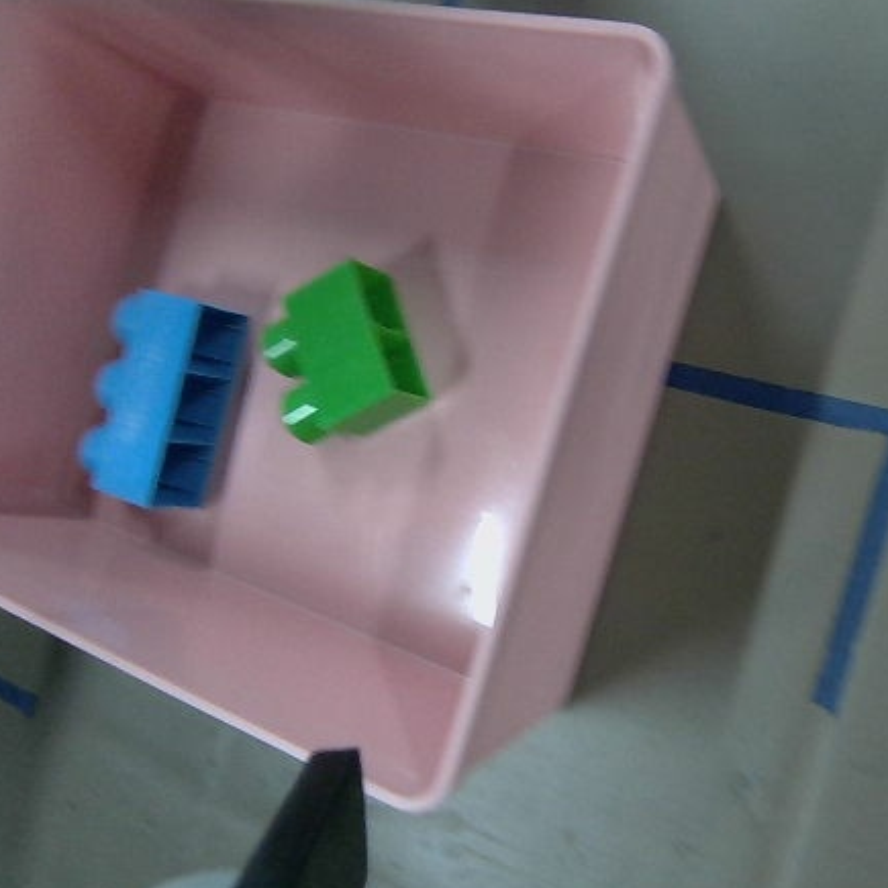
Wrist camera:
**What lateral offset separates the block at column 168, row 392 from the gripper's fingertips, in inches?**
Left: 7.7 inches.

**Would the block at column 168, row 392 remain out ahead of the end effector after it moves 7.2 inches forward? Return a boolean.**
True

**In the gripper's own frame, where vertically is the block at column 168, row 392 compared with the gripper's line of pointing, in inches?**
Up: 1.7 inches.

